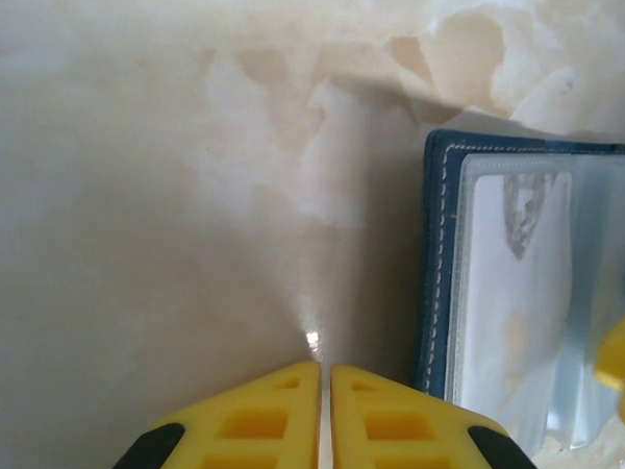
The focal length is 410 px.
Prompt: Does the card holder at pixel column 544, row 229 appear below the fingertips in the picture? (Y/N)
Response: N

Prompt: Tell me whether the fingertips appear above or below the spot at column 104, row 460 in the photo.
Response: above

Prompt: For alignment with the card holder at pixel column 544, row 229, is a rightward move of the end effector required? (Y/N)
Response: Y

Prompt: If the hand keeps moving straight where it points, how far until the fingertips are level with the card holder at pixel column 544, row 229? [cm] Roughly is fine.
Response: around 3 cm

